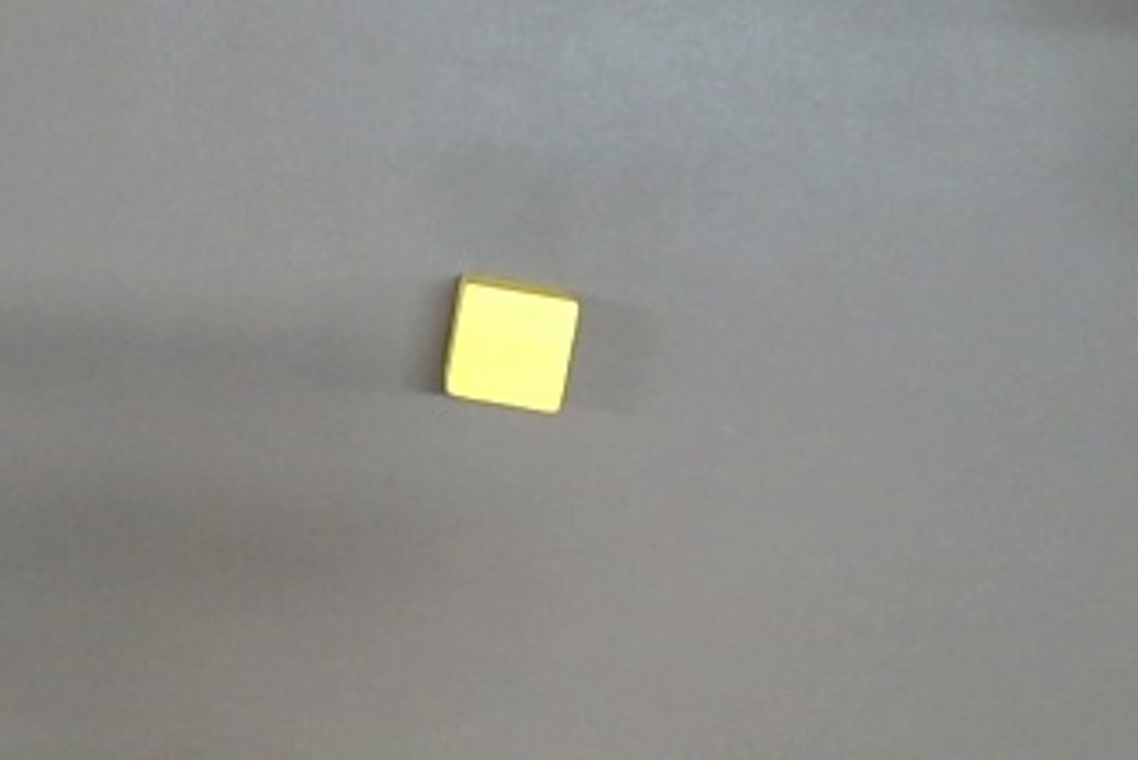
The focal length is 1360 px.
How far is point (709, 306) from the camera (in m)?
0.622
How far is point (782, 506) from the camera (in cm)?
63.7
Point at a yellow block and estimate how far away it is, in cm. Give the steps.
Position in the image: (509, 327)
Endpoints: (500, 405), (522, 284)
Size in pixels = sqrt((522 - 500)^2 + (405 - 284)^2) = 123 px
Real size ≈ 5.3 cm
Distance from the camera = focal length * real size / size in pixels = 1360 * 5.3 / 123 = 58.6 cm
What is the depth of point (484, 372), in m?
0.583
